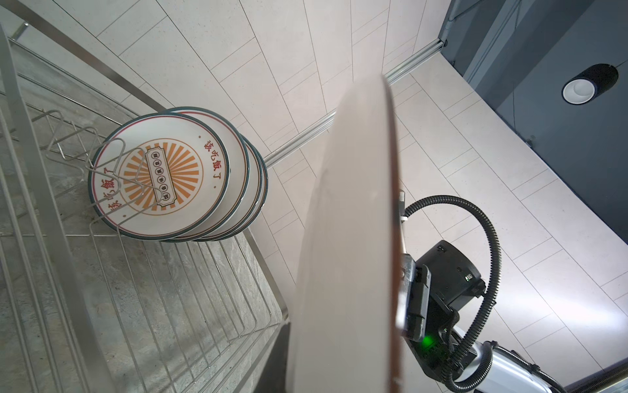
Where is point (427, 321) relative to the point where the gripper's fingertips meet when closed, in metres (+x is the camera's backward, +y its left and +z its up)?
(-0.172, -0.153, -0.075)

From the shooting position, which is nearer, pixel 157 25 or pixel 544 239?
pixel 157 25

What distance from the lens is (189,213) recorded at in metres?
0.304

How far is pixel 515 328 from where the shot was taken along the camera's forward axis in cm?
63.4

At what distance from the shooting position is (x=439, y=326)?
0.861ft

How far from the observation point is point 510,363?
31.1 cm

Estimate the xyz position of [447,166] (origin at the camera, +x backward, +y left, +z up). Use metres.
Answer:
(-0.764, -0.506, 0.140)

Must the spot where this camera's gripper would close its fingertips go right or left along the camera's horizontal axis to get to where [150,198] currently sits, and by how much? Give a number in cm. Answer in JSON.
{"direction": "left", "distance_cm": 21.2}

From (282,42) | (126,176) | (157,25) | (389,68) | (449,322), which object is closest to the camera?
(449,322)

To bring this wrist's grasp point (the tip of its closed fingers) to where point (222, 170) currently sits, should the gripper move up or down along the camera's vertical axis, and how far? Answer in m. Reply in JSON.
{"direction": "up", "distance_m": 0.106}

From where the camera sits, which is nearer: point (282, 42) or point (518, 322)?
point (282, 42)

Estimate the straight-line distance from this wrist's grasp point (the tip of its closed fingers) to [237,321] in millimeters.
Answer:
415

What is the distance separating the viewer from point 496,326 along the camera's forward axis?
64.4cm

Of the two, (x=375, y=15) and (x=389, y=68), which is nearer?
(x=375, y=15)

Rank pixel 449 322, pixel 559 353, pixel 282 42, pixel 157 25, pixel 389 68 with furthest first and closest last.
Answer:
pixel 389 68, pixel 559 353, pixel 282 42, pixel 157 25, pixel 449 322

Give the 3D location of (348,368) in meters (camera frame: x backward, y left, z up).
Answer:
(-0.053, -0.011, -0.036)

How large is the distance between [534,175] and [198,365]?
102.6 centimetres

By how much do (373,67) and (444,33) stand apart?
31.7 cm

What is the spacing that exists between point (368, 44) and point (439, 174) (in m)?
0.465

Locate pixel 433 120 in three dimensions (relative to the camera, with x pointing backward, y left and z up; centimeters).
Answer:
(-80.6, -48.2, 30.7)

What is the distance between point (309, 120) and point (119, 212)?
704 millimetres

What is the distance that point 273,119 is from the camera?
0.753 meters

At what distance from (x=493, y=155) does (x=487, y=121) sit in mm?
123

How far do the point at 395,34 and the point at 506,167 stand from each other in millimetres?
547

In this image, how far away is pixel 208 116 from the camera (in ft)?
1.151

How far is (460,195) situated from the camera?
2.414 feet

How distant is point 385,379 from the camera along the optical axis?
0.154ft
